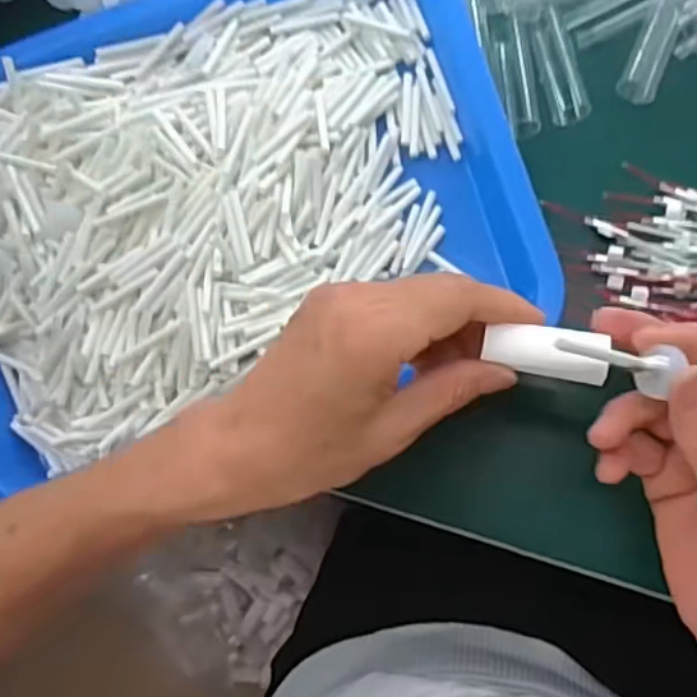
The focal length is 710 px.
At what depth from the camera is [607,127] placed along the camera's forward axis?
39.1cm

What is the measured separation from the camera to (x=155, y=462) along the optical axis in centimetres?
28.5

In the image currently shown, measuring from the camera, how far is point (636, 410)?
11.01 inches

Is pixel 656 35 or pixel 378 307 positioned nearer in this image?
pixel 378 307

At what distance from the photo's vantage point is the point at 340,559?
599 millimetres

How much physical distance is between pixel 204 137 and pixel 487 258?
0.169 meters

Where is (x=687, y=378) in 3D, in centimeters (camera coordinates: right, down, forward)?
(12.4, 1.1, 25.0)

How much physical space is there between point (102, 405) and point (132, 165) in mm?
130

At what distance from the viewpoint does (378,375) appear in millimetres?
253

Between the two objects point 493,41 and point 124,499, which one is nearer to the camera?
point 124,499

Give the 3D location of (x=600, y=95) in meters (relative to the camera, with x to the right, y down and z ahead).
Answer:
(0.141, -0.141, 0.391)

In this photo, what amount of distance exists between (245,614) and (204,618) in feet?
0.177

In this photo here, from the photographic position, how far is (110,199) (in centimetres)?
40.0

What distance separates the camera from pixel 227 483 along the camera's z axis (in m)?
0.270

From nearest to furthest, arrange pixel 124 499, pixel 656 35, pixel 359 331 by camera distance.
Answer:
pixel 359 331 → pixel 124 499 → pixel 656 35

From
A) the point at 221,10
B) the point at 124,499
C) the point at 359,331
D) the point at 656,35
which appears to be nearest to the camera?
the point at 359,331

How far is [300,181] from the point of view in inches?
15.58

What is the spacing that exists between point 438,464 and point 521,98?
210 millimetres

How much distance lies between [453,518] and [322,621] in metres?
0.233

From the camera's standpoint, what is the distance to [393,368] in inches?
9.99

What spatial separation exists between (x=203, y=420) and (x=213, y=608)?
2.497 ft

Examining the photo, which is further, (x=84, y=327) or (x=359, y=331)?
(x=84, y=327)

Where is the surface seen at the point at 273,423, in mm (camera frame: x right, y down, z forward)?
(-27, 28, 264)
